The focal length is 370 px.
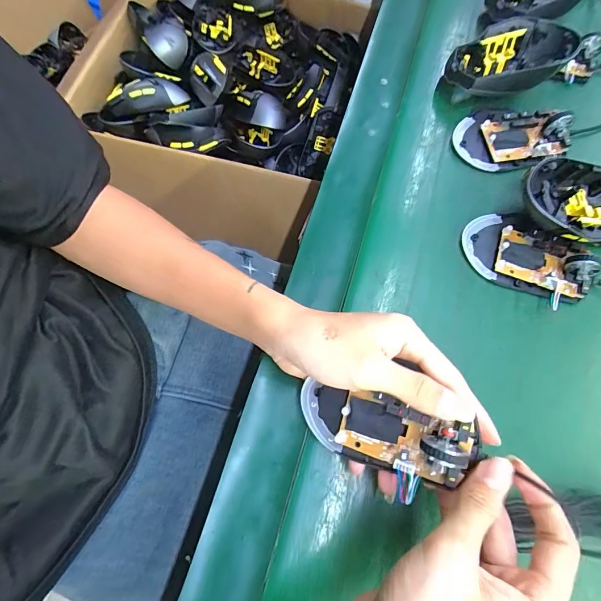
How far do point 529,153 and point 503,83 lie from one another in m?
0.072

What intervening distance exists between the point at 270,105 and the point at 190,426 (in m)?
0.439

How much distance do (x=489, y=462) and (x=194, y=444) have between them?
0.896 feet

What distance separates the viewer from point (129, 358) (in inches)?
11.84

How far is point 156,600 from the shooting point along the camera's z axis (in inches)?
13.88

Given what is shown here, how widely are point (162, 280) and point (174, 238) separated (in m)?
0.034

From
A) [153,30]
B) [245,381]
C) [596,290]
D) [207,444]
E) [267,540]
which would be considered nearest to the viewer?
[267,540]

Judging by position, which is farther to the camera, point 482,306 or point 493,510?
point 482,306

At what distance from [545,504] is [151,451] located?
1.022 ft

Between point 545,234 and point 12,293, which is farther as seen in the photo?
point 545,234

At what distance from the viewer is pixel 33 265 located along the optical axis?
29.8 cm

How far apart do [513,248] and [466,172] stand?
0.299ft

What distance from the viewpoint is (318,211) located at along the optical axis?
1.102 feet

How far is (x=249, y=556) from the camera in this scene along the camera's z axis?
0.243m

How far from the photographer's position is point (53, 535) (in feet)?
0.913

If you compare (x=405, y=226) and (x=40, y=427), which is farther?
(x=405, y=226)

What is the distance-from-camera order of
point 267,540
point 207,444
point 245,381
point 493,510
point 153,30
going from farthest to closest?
point 153,30 → point 245,381 → point 207,444 → point 267,540 → point 493,510

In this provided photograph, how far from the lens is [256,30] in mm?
636

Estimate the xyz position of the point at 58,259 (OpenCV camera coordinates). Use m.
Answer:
(-0.213, -0.036, 0.323)

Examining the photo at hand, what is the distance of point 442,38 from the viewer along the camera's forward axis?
16.34 inches

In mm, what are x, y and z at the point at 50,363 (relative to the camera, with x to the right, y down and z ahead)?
(-182, 46, 267)

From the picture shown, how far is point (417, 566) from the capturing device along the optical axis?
0.590ft

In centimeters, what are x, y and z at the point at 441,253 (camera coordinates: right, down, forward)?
(12.5, -4.2, 32.5)
